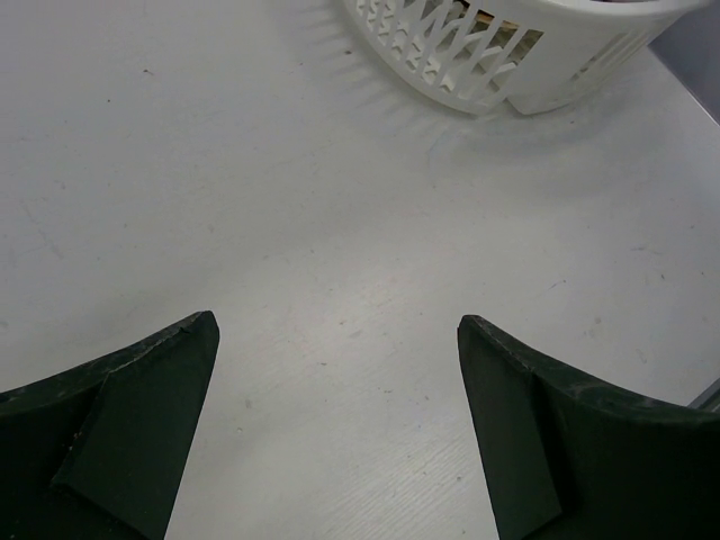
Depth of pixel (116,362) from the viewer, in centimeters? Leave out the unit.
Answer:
9.7
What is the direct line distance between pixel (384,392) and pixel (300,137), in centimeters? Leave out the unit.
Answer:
24.7
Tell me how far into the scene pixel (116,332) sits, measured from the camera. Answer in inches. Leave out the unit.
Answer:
13.2
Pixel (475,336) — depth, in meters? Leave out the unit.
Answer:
0.128
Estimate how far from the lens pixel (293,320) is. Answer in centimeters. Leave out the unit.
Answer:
36.4
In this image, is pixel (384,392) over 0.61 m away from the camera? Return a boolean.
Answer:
false
